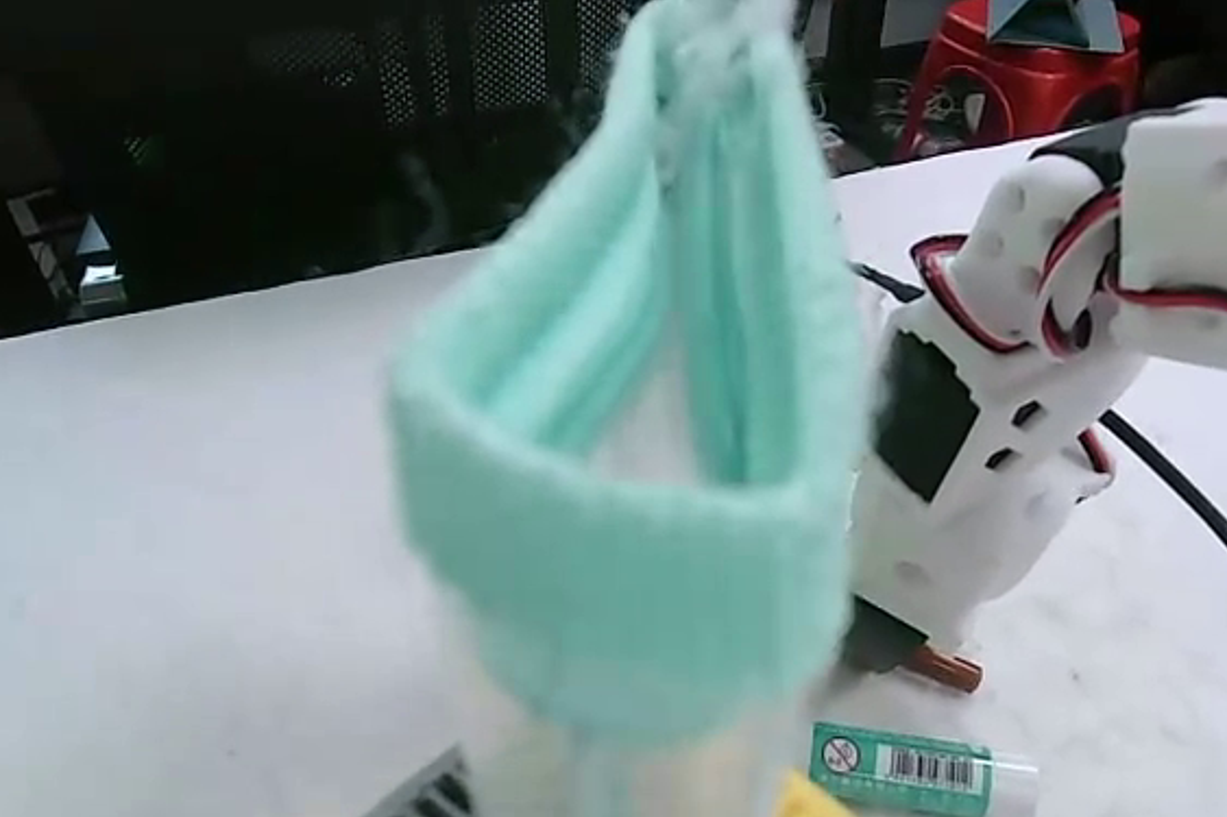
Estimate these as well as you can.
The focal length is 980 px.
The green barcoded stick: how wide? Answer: Approx. 2.0 cm
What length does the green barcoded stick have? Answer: Approx. 6.3 cm
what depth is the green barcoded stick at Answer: Approx. 26.3 cm
